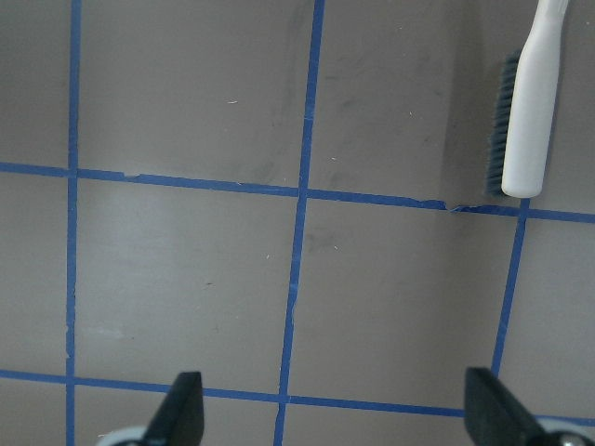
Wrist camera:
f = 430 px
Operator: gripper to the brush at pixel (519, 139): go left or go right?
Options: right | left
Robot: right
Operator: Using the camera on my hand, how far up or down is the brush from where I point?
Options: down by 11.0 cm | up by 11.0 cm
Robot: up by 11.0 cm
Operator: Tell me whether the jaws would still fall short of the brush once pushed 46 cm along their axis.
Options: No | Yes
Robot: No
